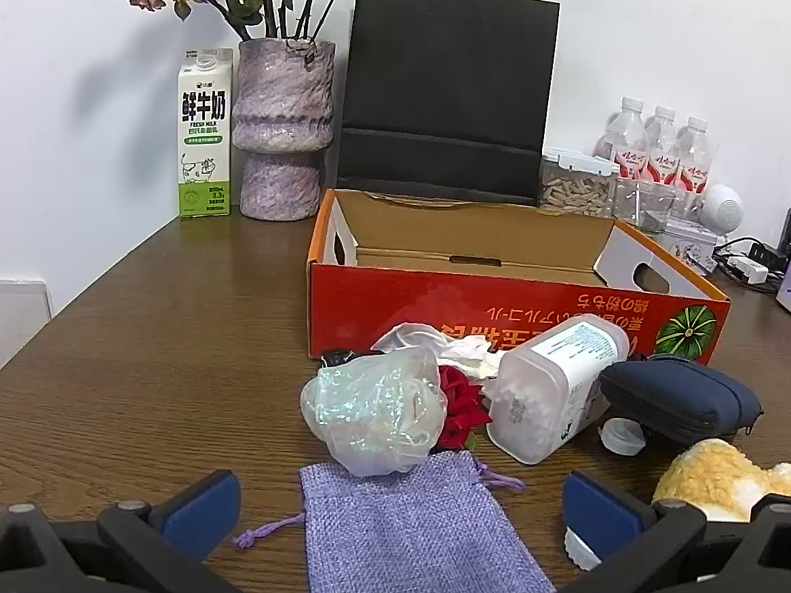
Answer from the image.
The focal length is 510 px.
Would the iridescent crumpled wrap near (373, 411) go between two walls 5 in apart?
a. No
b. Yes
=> b
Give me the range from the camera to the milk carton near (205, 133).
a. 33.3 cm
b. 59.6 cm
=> b
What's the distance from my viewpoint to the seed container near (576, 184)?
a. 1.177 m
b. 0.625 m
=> b
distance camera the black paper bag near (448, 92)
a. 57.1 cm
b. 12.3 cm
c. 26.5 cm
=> a
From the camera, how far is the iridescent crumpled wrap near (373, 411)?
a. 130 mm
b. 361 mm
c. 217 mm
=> c
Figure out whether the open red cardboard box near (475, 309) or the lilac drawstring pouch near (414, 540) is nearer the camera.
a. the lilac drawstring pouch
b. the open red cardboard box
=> a
